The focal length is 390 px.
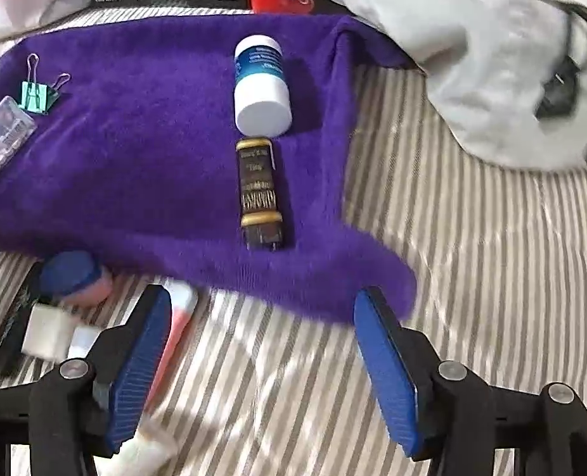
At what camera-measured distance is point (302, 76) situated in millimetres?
278

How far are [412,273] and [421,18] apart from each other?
0.477 feet

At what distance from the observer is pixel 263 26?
0.27 metres

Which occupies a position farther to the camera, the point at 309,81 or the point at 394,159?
the point at 309,81

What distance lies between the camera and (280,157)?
0.24 meters

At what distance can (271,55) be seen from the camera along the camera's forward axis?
24.8 centimetres

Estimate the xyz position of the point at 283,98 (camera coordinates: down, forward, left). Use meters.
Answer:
(-0.086, 0.230, 0.005)

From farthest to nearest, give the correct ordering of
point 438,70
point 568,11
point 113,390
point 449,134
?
point 449,134 > point 438,70 > point 568,11 > point 113,390

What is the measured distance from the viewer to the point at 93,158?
25.3cm

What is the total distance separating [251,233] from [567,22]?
8.15 inches

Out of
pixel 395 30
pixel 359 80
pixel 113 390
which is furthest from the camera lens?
pixel 359 80

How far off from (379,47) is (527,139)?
13.5 cm

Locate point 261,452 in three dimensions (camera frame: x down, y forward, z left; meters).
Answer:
(0.106, 0.170, 0.014)

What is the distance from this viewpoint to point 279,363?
19.1cm

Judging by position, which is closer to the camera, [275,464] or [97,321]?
[275,464]

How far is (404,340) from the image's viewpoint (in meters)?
0.09

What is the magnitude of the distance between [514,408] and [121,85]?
337mm

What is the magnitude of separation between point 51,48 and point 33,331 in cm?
28.5

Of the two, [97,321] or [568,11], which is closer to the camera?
[568,11]

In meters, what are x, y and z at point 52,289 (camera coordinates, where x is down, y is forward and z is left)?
(0.031, 0.178, 0.127)

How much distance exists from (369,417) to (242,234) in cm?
12.1

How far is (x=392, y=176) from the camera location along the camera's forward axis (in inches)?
9.53

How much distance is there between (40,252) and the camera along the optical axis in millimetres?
210
